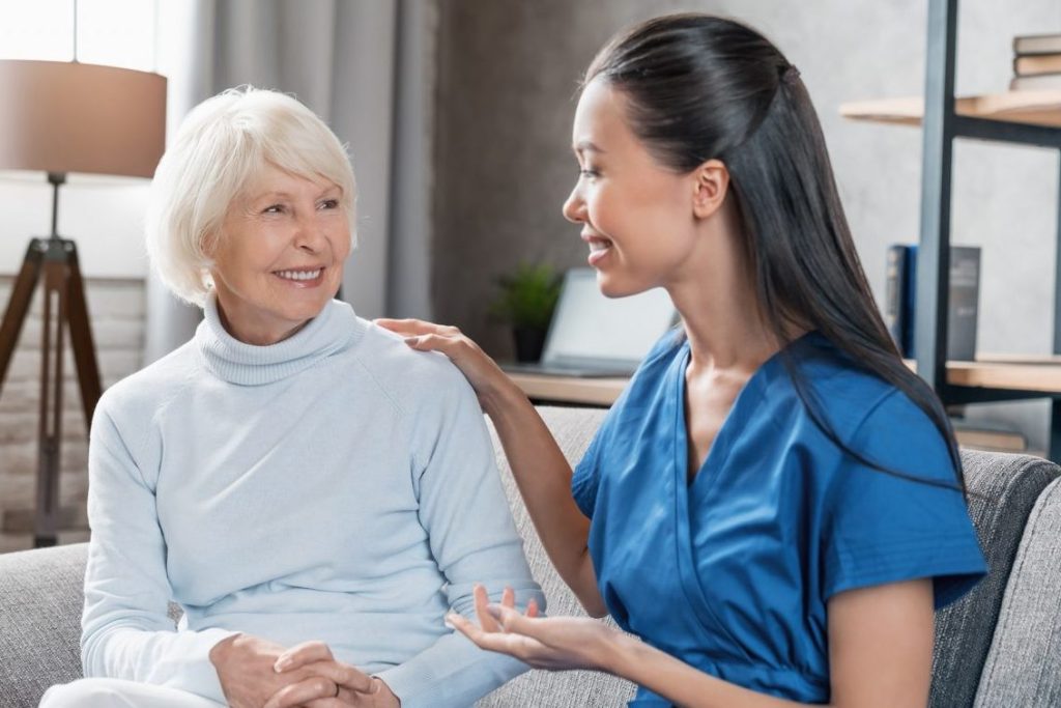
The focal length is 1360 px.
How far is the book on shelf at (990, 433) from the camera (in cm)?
291.0
